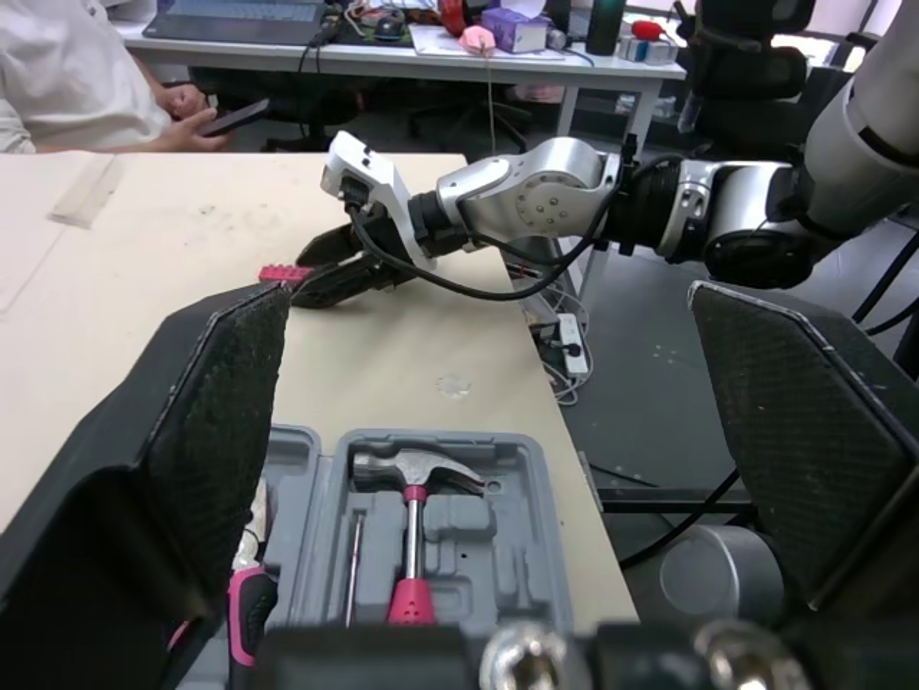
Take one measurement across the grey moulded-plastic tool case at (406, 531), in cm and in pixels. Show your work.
True span ≈ 14.0 cm
Opposite edges: (270, 528), (559, 536)
Span in pixels = √((559 - 270)² + (536 - 528)²) = 289 px
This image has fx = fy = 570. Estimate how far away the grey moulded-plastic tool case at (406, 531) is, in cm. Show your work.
Depth = focal length · true span / span in pixels = 570 · 14.0 / 289 = 27.6 cm
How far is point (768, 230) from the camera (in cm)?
33.9
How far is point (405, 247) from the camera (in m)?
0.417
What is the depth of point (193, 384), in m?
0.063
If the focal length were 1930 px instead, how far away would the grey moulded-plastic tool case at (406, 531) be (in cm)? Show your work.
Depth = focal length · true span / span in pixels = 1930 · 14.0 / 289 = 93.5 cm
